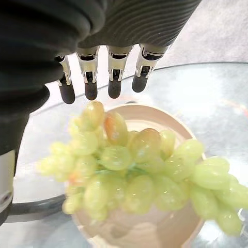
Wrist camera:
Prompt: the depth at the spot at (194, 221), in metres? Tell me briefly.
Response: Seen from the camera, the spot at (194, 221) lies at a depth of 0.17 m.

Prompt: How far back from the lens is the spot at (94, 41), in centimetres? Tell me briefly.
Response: The spot at (94, 41) is at a depth of 9 cm.

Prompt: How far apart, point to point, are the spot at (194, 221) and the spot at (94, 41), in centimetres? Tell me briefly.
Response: A string stretched from the spot at (194, 221) to the spot at (94, 41) would measure 18 cm.

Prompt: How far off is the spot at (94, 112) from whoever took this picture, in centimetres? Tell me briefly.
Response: The z-distance from the camera to the spot at (94, 112) is 10 cm.

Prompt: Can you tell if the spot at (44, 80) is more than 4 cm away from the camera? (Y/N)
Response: Y

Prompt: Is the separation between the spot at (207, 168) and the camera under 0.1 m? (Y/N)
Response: N

